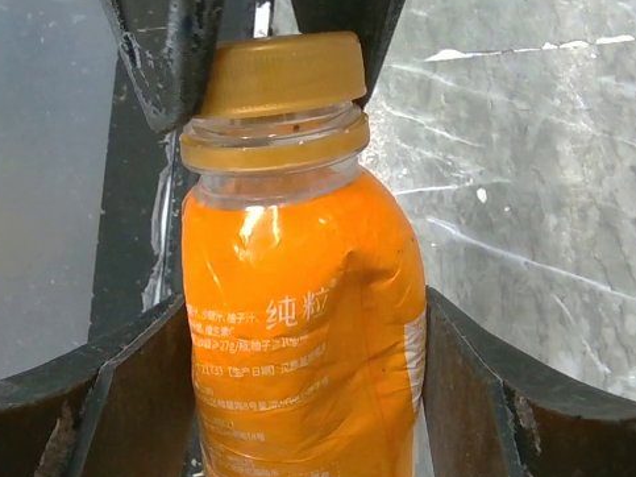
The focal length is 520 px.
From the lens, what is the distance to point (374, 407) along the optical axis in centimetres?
11.6

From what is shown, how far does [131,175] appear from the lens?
355 mm

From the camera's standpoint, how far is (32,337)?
360 mm

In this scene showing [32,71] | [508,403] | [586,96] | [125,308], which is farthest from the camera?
[32,71]

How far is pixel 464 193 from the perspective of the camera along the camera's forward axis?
287 mm

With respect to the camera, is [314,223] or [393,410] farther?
[393,410]

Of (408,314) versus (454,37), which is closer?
(408,314)

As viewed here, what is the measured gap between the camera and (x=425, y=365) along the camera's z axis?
0.12 metres

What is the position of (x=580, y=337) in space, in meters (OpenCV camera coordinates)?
(0.132, 0.050, 0.257)

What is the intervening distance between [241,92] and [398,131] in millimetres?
228

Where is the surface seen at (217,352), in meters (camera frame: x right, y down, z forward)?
(-0.019, 0.022, 0.101)

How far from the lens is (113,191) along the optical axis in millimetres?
358

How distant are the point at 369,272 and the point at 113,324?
0.921 feet

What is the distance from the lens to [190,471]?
1.007 feet

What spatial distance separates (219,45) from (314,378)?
0.213 feet

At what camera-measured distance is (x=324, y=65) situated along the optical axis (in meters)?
0.09

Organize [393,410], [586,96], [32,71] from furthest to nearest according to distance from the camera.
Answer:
[32,71], [586,96], [393,410]

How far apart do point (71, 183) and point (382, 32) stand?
32.3 cm

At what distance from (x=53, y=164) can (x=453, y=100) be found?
0.936ft

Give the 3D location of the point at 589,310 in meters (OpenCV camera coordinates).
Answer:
(0.138, 0.036, 0.258)

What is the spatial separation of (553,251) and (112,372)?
24.1cm

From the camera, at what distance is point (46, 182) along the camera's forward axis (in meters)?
0.38

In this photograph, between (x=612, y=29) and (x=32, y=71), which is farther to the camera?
(x=32, y=71)
